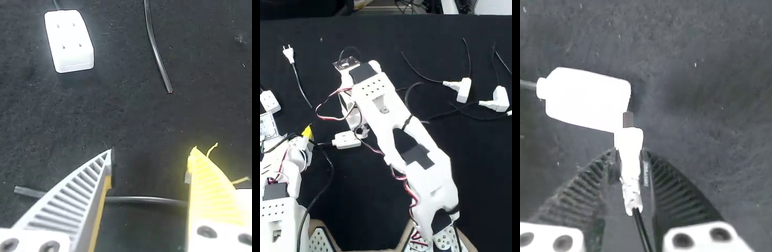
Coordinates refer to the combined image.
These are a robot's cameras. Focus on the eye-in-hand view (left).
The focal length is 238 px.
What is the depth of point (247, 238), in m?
0.074
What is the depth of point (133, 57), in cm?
21.1
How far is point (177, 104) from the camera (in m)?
0.199
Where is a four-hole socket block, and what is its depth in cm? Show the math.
Pixel: (68, 41)
Edges: (63, 10), (76, 70)
Apparent size = sqrt((76 - 63)^2 + (70 - 10)^2) = 61 px
Physical size ≈ 4.8 cm
Distance from the camera = focal length * physical size / apparent size = 238 * 4.8 / 61 = 18.7 cm
